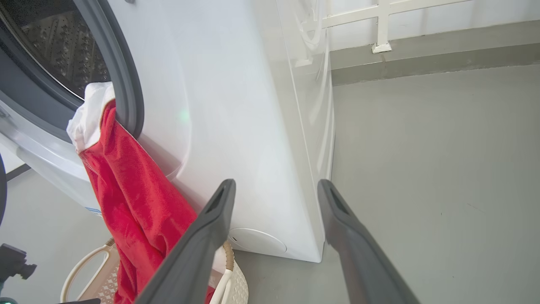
Between the small sticker @ 93,210 and the drum @ 63,47, how far is it in cm?

39.5

how far is it pixel 459,155 to the grey gasket @ 126,84
Report lengths in cm.

67.7

How far is the small sticker @ 93,210 from where the picture was taken in cm?

52.4

More than 54 centimeters between the camera and pixel 322,96?

no

